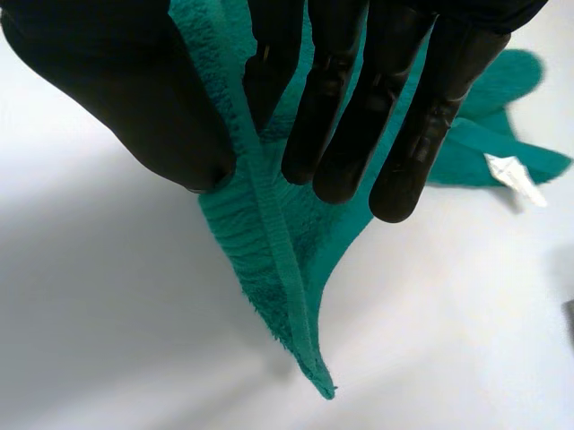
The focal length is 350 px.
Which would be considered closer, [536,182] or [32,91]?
[32,91]

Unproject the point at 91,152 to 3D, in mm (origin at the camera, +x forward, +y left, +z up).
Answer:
(175, 96, 30)

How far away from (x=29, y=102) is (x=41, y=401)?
0.136 meters

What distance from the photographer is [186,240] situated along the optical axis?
0.185 m

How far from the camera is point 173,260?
0.180 m

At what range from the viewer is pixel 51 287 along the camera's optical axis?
15.6 cm

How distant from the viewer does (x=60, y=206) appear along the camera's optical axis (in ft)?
0.539

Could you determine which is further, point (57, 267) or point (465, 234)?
point (465, 234)

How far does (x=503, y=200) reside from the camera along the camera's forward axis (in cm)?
31.3

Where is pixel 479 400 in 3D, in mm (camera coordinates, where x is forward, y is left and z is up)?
(242, -135, -131)

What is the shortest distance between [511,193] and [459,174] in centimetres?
7.1

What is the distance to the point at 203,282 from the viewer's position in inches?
7.24

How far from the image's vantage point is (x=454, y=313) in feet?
0.827

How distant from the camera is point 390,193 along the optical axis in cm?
11.8

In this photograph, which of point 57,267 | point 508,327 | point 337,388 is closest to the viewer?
point 57,267

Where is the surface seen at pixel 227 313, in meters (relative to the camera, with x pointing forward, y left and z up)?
(0.185, 0.030, -0.053)

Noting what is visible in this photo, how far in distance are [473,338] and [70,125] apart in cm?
28.9

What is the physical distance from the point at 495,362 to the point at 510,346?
2.3cm

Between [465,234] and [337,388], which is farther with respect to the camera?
[465,234]

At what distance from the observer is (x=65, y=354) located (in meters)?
0.152

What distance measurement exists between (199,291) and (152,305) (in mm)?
23

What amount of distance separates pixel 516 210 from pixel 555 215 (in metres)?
0.063

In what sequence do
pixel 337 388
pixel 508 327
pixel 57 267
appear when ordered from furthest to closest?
pixel 508 327, pixel 337 388, pixel 57 267
